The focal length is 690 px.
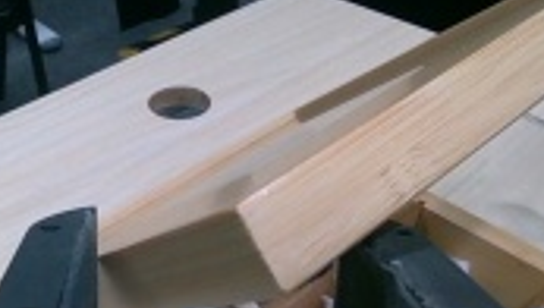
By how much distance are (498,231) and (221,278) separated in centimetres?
26.7

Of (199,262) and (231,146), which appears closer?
(199,262)

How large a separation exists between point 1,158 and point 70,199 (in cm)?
7.3

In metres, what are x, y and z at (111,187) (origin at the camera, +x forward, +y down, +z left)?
(0.454, 0.022, 0.109)

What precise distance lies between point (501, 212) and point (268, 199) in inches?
15.87

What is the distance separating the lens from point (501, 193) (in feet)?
1.55

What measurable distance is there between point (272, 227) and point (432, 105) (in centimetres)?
3.1

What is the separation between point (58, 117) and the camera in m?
0.52

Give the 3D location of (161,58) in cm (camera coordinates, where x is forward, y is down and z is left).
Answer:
(60.5, -8.4, 9.8)

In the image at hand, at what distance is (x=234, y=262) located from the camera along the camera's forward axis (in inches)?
3.34

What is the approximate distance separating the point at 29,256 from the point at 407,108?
0.05 m

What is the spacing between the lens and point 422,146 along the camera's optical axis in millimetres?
95

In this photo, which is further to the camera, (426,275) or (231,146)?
(231,146)

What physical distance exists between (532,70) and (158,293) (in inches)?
2.58

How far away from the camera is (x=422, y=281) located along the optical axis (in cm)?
8.4

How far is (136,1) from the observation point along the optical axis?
69.14 inches

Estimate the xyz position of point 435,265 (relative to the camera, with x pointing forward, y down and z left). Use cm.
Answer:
(8.8, 1.4, -2.0)

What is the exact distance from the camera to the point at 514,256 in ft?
1.05

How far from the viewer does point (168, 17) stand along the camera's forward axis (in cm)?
183.0

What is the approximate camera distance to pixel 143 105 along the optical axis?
54.3 cm
